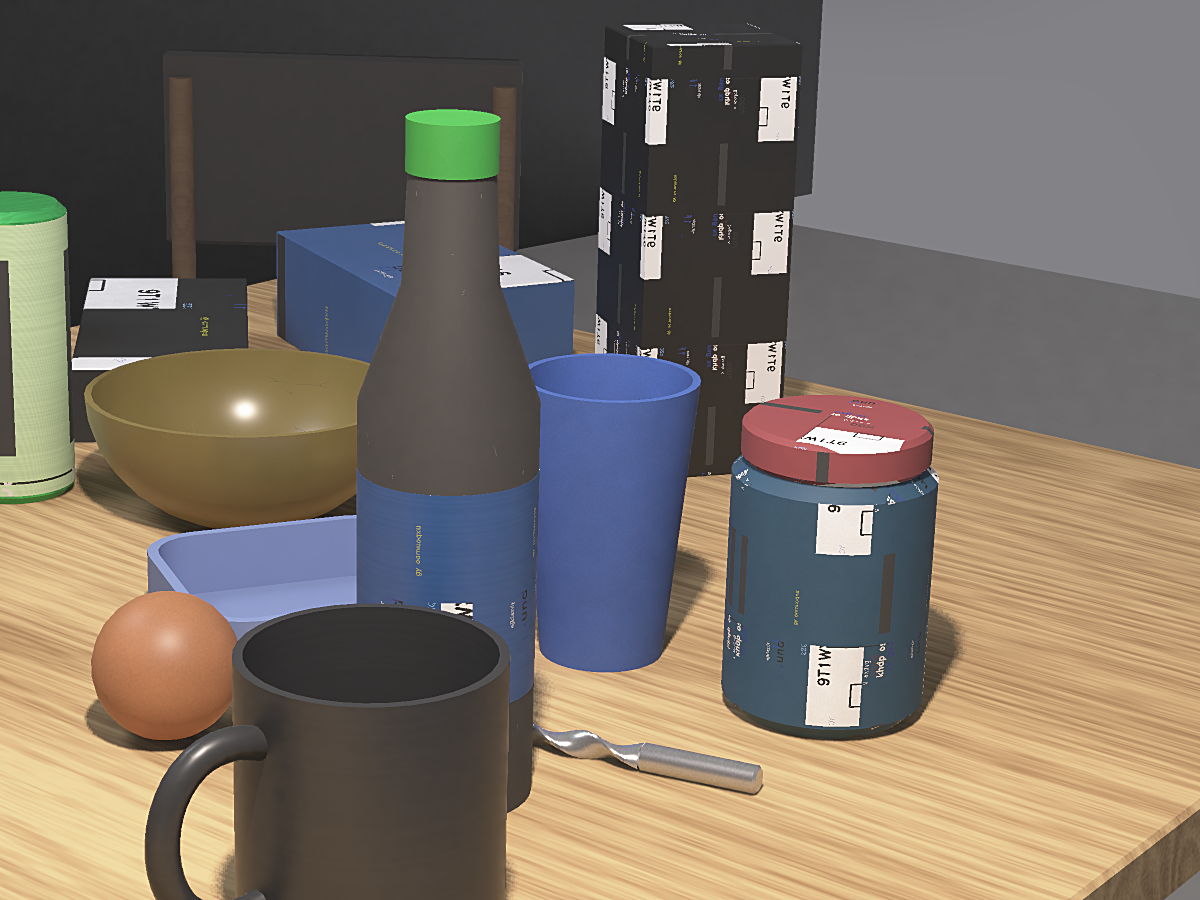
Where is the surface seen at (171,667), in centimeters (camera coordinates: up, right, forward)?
(-7.5, -14.7, 86.1)

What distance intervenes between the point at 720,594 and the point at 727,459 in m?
0.164

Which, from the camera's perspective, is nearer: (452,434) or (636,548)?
(452,434)

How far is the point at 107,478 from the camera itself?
3.837ft

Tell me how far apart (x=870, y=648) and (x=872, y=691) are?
0.67 inches

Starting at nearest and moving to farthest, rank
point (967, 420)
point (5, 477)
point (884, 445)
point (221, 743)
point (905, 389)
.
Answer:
1. point (221, 743)
2. point (884, 445)
3. point (5, 477)
4. point (967, 420)
5. point (905, 389)

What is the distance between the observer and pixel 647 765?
87.1 cm

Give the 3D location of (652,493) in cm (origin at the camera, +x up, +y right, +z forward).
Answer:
(-1.6, 2.0, 93.9)

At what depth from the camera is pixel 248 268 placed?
5.253 meters

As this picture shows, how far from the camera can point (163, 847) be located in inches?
27.25

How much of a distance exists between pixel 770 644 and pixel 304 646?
8.05 inches

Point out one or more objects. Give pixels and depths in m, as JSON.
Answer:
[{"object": "box", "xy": [700, 213], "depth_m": 1.160}, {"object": "cup", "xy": [610, 504], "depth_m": 0.935}]

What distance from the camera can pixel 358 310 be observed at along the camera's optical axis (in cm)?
131.6

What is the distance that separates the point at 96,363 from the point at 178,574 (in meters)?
0.235

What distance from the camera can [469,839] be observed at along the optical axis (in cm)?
72.0

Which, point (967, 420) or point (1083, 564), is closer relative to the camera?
point (1083, 564)

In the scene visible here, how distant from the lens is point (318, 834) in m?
0.706

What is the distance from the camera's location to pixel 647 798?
33.70 inches
